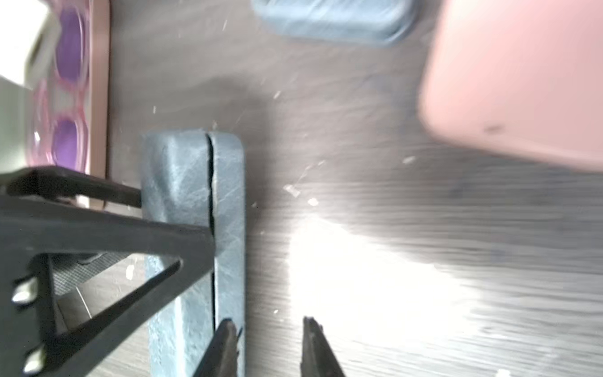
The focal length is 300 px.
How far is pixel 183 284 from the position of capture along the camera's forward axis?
0.121 meters

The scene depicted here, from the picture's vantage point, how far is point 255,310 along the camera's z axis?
0.642ft

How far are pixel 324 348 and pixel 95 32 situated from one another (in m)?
0.233

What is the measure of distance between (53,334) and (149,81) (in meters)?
0.153

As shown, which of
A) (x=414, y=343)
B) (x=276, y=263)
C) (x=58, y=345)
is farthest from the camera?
(x=276, y=263)

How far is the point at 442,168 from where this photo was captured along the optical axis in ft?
0.464

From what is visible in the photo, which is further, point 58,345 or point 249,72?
point 249,72

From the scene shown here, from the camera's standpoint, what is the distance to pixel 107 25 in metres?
0.196

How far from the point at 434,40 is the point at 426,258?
93 mm

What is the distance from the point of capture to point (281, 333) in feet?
0.628

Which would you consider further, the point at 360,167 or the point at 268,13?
the point at 360,167

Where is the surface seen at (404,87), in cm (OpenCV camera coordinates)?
(4.7, -4.4, 14.0)

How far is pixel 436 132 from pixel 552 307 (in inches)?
3.20

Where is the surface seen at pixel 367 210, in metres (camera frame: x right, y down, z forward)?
(0.033, 0.010, 0.158)

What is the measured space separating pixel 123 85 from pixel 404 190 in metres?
0.200

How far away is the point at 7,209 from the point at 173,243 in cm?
5.0

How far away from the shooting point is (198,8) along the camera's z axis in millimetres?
170

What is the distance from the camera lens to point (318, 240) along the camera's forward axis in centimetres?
17.1

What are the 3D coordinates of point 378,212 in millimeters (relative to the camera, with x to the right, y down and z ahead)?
(37, 10, 156)

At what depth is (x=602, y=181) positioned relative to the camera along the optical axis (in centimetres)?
12.3

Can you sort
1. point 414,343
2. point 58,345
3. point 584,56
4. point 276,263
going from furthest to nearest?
point 276,263 → point 414,343 → point 584,56 → point 58,345

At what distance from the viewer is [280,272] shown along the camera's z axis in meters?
0.184
